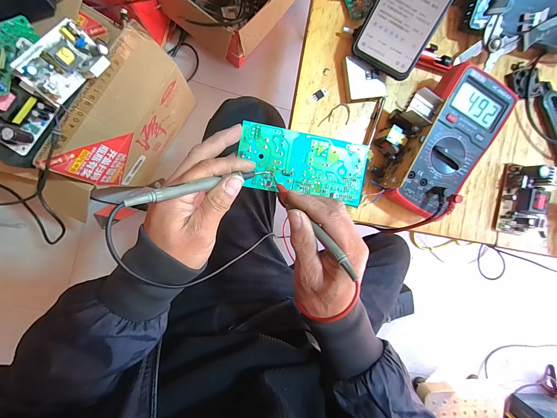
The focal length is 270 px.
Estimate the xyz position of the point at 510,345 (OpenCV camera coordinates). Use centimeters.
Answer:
(94.0, 55.0, 107.4)

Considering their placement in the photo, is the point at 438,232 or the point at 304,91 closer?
the point at 304,91

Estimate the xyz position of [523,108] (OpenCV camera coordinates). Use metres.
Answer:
(0.348, -0.142, 0.372)

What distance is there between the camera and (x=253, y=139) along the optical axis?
0.301 m

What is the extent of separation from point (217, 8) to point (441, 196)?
79.7 centimetres

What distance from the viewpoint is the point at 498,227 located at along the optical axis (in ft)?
1.256

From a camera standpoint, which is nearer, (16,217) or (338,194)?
(338,194)

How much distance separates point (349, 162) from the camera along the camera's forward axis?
31.1 centimetres

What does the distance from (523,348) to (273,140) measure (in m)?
1.399

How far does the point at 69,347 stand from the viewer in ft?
0.770

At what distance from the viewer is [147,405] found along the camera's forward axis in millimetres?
234

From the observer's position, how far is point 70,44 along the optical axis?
431 mm

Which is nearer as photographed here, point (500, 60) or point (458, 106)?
point (458, 106)

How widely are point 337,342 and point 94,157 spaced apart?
0.555 meters

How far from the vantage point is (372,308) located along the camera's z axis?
55.8 centimetres

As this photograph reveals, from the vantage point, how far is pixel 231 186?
256 millimetres

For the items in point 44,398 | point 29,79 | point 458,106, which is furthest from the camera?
point 29,79

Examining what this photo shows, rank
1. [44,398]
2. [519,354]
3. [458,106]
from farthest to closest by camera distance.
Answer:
[519,354]
[458,106]
[44,398]

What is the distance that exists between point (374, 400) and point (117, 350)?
24.5 cm

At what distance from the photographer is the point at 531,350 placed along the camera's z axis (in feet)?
3.506

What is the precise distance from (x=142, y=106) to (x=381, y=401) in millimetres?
624

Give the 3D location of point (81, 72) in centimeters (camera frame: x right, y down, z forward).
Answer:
(-32.2, -22.3, 44.9)

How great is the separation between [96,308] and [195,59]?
825 millimetres
